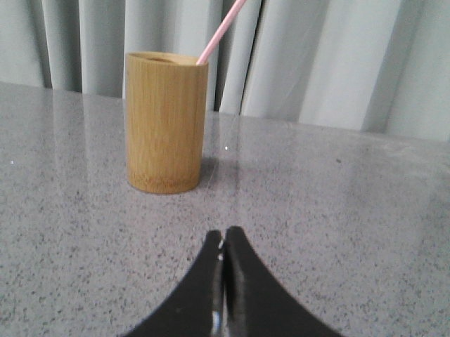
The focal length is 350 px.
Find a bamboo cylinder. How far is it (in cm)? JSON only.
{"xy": [166, 84], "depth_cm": 30.4}
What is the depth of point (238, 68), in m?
0.655
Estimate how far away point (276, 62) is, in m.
0.646
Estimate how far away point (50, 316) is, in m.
0.201
